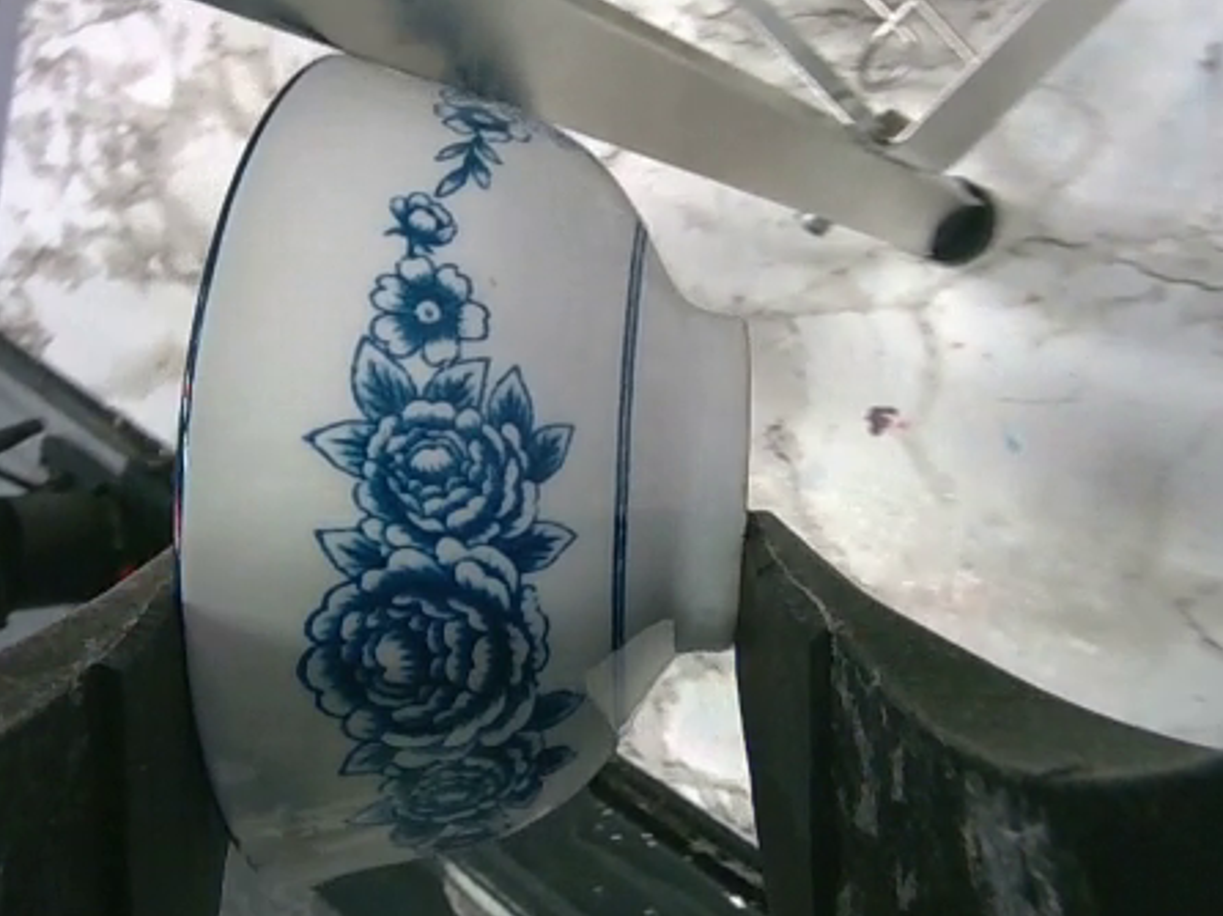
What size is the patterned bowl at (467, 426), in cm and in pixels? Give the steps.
True span ≈ 8.9 cm
Edges: (463, 97), (463, 846)
Span in pixels = 846 - 97 = 749 px
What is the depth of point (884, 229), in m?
0.268
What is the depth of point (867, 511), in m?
0.313
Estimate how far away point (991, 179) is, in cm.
29.1
